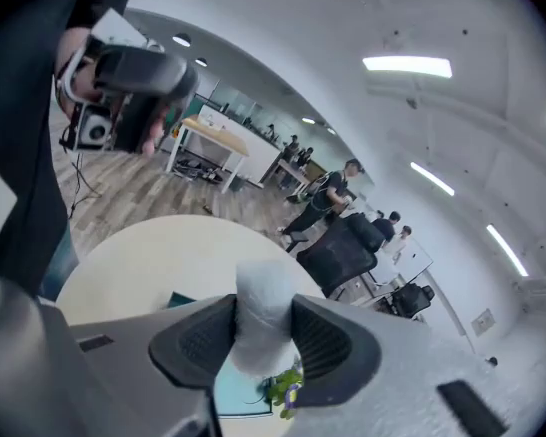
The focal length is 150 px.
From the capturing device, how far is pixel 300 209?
4.686m

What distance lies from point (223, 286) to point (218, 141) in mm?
1966

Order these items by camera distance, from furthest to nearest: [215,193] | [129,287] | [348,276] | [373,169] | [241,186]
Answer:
1. [373,169]
2. [241,186]
3. [215,193]
4. [348,276]
5. [129,287]

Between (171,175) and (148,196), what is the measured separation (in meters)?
0.647

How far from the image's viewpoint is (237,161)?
10.256ft

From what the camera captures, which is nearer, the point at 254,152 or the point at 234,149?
the point at 234,149

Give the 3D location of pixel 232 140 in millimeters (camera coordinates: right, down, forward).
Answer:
(-639, -1265, 2222)

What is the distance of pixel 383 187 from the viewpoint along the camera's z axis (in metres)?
4.586

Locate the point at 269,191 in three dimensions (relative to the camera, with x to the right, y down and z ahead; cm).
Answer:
(-9.2, -74.1, 408.0)

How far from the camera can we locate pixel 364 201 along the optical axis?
5.039 m

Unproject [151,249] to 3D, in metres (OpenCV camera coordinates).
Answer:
(-0.369, 0.094, 0.373)

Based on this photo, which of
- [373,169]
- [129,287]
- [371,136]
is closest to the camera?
[129,287]

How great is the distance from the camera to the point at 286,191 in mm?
5303

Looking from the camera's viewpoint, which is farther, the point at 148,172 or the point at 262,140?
the point at 262,140

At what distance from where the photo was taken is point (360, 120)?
10.806 ft

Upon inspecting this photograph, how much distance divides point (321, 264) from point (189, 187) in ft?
6.532

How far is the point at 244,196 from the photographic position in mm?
2889

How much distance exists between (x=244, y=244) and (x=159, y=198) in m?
1.473

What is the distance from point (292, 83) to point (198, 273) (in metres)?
3.548

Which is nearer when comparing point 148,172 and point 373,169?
point 148,172

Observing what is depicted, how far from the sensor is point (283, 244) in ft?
8.178

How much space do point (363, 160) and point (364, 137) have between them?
74.0 cm

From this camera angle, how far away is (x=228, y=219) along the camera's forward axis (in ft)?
6.749
